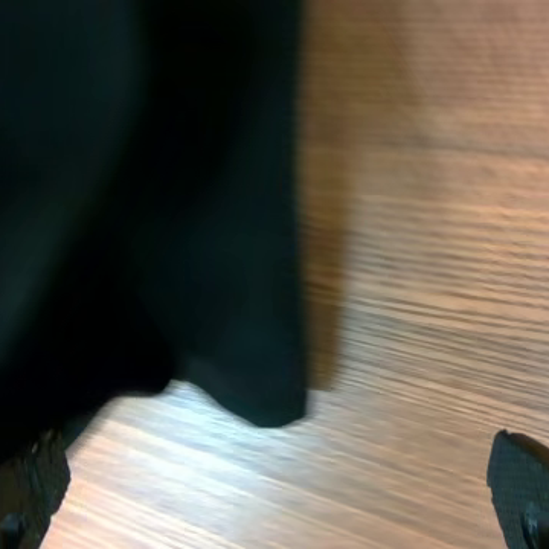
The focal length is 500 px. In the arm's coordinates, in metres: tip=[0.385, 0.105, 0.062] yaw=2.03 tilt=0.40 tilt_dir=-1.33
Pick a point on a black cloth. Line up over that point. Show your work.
Black cloth: pixel (46, 253)
Going straight down, the gripper lands at: (366, 309)
Offset right in the picture ≈ -0.123 m
Offset up in the picture ≈ 0.007 m
Picture right, in the arm's axes = (cos(yaw), sin(yaw)) = (cos(2.03), sin(2.03)) = (-0.443, 0.896)
Picture up, in the arm's axes = (-sin(yaw), cos(yaw)) = (-0.896, -0.443)
Move = offset right × picture right + offset up × picture up = -0.123 × (-0.443, 0.896) + 0.007 × (-0.896, -0.443) = (0.048, -0.113) m
New position = tip + move = (0.385, 0.105) + (0.048, -0.113) = (0.433, -0.008) m
Distance to move = √(0.048² + (-0.113)²) = 0.123 m
Already lined up (within 0.02 m)? 0.123 ≥ 0.02, so no
